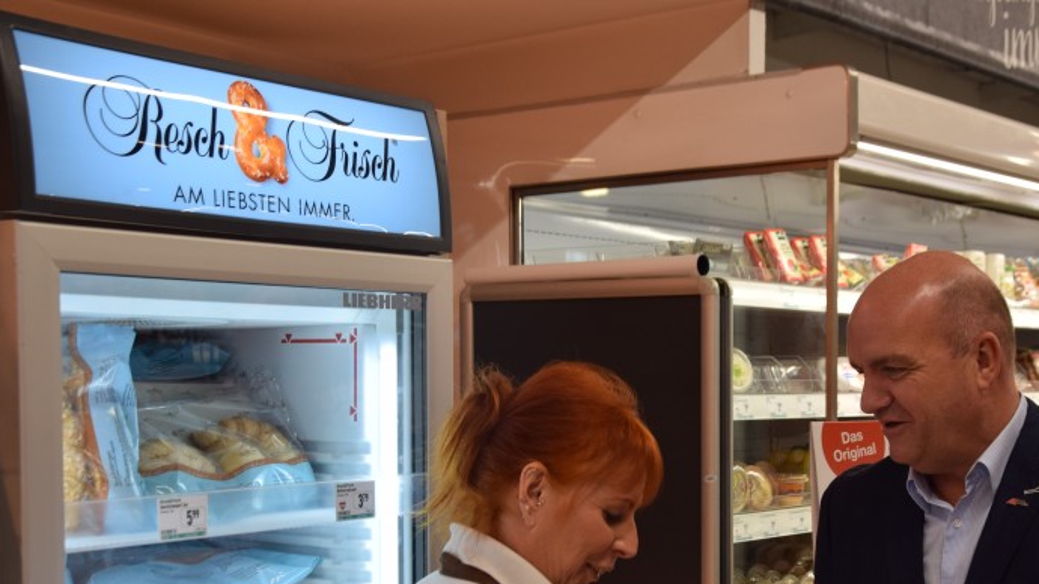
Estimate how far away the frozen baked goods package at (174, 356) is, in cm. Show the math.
Opposite edges: (130, 356), (230, 356)
Real size ≈ 21.3 cm
Apparent size = 230 - 130 = 100 px
Focal length ≈ 1320 px
Distance from the camera = focal length * real size / apparent size = 1320 * 21.3 / 100 = 281.2 cm
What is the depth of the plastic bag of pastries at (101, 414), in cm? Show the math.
Opposite edges: (98, 323), (104, 528)
Real size ≈ 38.0 cm
Apparent size = sqrt((104 - 98)^2 + (528 - 323)^2) = 205 px
Distance from the camera = focal length * real size / apparent size = 1320 * 38.0 / 205 = 244.7 cm
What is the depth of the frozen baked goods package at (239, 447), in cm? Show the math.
Opposite edges: (137, 466), (313, 467)
Real size ≈ 37.0 cm
Apparent size = sqrt((313 - 137)^2 + (467 - 466)^2) = 176 px
Distance from the camera = focal length * real size / apparent size = 1320 * 37.0 / 176 = 277.5 cm
